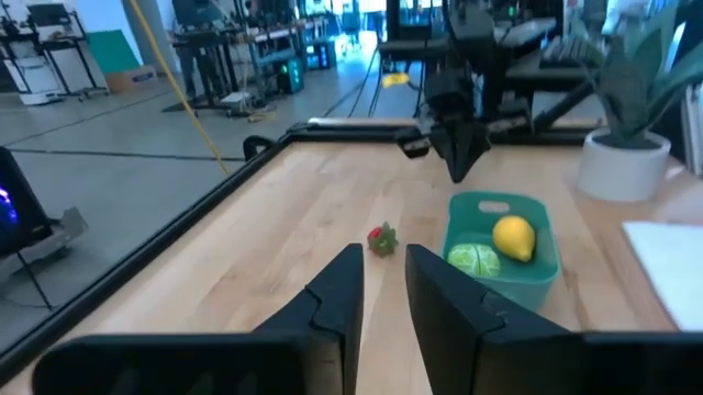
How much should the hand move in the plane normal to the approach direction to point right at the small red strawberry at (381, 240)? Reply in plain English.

Aligning the claw with the small red strawberry at (381, 240) in gripper coordinates takes 0.021 m to the right and 0.132 m down.

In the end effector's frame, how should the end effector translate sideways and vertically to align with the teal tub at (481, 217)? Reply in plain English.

The sideways and vertical offset from the gripper's axis to the teal tub at (481, 217) is 0.146 m to the right and 0.114 m down.

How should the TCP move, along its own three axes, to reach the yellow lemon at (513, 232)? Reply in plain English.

The hand-frame displacement from the fingertips to the yellow lemon at (513, 232) is 0.161 m to the right, 0.107 m down and 0.254 m forward.

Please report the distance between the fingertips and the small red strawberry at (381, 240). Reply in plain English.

The separation between the fingertips and the small red strawberry at (381, 240) measures 0.313 m.

